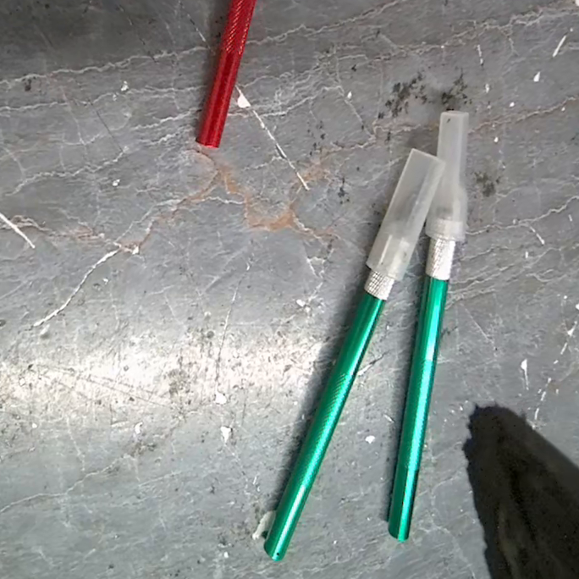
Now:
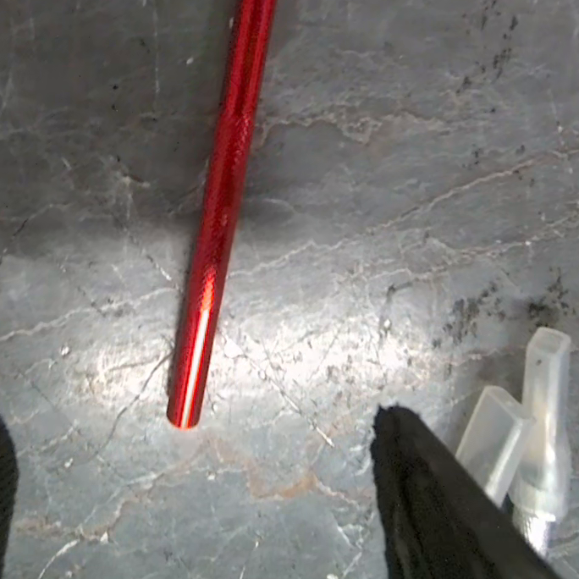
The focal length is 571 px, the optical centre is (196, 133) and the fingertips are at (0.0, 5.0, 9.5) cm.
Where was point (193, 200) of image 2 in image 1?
out of view
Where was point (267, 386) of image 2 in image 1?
[265, 135]
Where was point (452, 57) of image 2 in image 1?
out of view
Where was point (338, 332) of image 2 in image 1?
[316, 97]
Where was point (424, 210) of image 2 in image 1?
[377, 12]
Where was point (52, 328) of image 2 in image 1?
[117, 68]
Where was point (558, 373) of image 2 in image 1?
[462, 134]
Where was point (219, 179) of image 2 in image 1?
out of view
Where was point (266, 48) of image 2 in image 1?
out of view
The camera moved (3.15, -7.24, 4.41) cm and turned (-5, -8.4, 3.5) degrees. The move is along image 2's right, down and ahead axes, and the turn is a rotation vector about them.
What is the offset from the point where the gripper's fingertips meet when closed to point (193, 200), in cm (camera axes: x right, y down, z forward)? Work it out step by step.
In image 1: out of view, so can't triangulate
Depth ≈ 12.2 cm
Right of the camera = (x - centre x) · depth / focal length = (193 - 196) · 12.2 / 571 = -0.1 cm
Down from the camera = (y - centre y) · depth / focal length = (200 - 133) · 12.2 / 571 = 1.4 cm
From the fingertips = (right, down, depth) - fingertips = (-0.1, 1.4, 12.2) - (0.0, 5.0, 9.5) = (-0.1, -3.6, 2.7) cm
Between the fingers? no
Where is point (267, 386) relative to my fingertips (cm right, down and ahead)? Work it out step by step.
In image 1: (265, 135)
Lens distortion: small
Corrected for the turn = (265, 135) rotated by (5, 8.4, -3.5) degrees = (351, 77)
Parallax in y = 77 - 386 = -309 px
Pixels from centre = 77 - 133 = -56 px
Depth = (focal length · move down - pixels from centre · move ahead) / parallax = (571 · (-7.24) - (-56) · 4.41) / (-309) = (-4134.04 - (-246.96)) / (-309) = -3887.08 / (-309) = 12.6 cm
Right of the camera ≈ 1.6 cm
Down from the camera ≈ 5.2 cm
From the fingertips = (right, down, depth) - fingertips = (1.6, 5.2, 12.6) - (0.0, 5.0, 9.5) = (1.6, 0.2, 3.1) cm
Between the fingers? no
